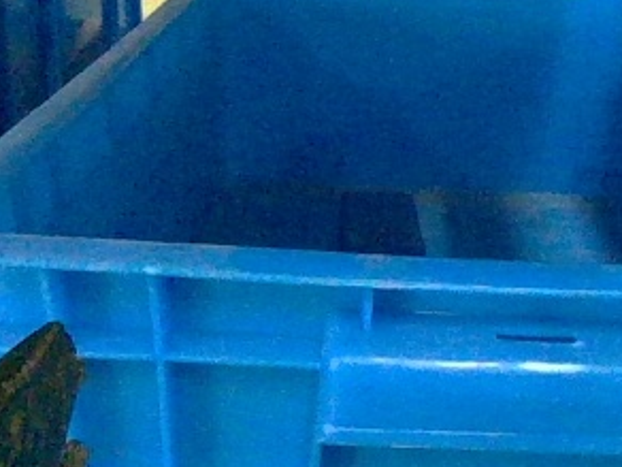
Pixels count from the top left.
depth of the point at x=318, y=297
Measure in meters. 0.208
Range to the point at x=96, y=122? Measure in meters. 0.337
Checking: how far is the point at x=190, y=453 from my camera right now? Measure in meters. 0.236
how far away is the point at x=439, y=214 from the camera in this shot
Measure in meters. 0.606
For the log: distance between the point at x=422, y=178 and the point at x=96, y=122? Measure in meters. 0.342
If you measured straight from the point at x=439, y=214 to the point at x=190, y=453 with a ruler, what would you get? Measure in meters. 0.396
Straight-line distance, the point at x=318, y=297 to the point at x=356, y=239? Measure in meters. 0.369
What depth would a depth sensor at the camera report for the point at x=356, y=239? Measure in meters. 0.576
